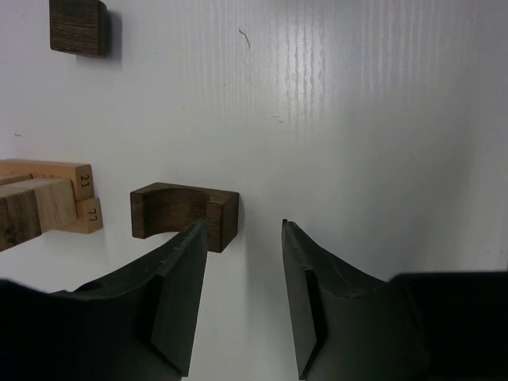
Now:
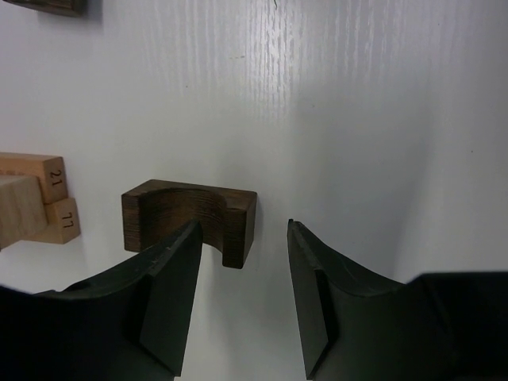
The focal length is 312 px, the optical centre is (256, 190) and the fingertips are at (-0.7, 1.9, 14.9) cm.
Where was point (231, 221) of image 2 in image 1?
[211, 214]
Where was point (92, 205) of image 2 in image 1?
[111, 203]
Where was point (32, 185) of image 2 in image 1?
[67, 185]
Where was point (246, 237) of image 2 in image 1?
[225, 227]
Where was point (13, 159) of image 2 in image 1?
[53, 166]
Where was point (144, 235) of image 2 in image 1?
[147, 224]
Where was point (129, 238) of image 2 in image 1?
[135, 227]
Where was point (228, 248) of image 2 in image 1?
[210, 235]
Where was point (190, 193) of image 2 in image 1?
[185, 192]
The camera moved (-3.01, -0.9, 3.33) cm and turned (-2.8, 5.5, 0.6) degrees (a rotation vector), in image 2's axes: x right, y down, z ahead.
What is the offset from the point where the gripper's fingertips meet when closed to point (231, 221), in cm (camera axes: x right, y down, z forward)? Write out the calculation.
In image 1: (211, 214)
Lens distortion: small
With the camera's turn undone = (211, 214) rotated by (2.8, -5.5, -0.6) degrees = (180, 200)
Shift in x = 180 - 231 = -51 px
Pixels from centre = 180 - 256 = -76 px
Depth = (focal length * move right - pixels from centre * move ahead) / shift = (312 * (-3.01) - (-76) * 3.33) / (-51) = (-939.12 - (-253.08)) / (-51) = -686.04 / (-51) = 13.5 cm
Right of the camera = (x - centre x) * depth / focal length = (231 - 256) * 13.5 / 312 = -1.1 cm
Down from the camera = (y - centre y) * depth / focal length = (221 - 190) * 13.5 / 312 = 1.3 cm
From the fingertips = (right, down, depth) - fingertips = (-1.1, 1.3, 13.5) - (-0.7, 1.9, 14.9) = (-0.4, -0.6, -1.4) cm
Between the fingers? maybe
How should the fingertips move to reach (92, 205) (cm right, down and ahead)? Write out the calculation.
In image 1: (111, 203)
Lens distortion: small
With the camera's turn undone = (111, 203) rotated by (2.8, -5.5, -0.6) degrees = (73, 190)
Shift in x = 73 - 92 = -19 px
Pixels from centre = 73 - 256 = -183 px
Depth = (focal length * move right - pixels from centre * move ahead) / shift = (312 * (-3.01) - (-183) * 3.33) / (-19) = (-939.12 - (-609.39)) / (-19) = -329.73 / (-19) = 17.4 cm
Right of the camera ≈ -9.3 cm
Down from the camera ≈ 0.9 cm
From the fingertips = (right, down, depth) - fingertips = (-9.3, 0.9, 17.4) - (-0.7, 1.9, 14.9) = (-8.6, -1.0, 2.5) cm
Between the fingers? no
